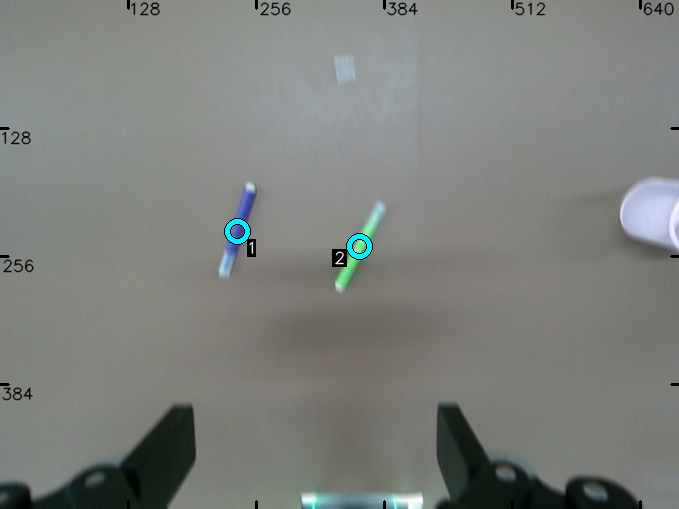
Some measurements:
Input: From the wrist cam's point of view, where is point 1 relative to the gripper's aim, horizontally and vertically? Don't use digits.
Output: thirteen centimetres left, six centimetres up
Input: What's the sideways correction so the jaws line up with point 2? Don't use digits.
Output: three centimetres right
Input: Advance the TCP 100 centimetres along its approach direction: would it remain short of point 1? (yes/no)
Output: no
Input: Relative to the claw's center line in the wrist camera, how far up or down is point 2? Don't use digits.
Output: four centimetres up
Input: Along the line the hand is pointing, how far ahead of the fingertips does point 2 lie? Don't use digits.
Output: forty centimetres
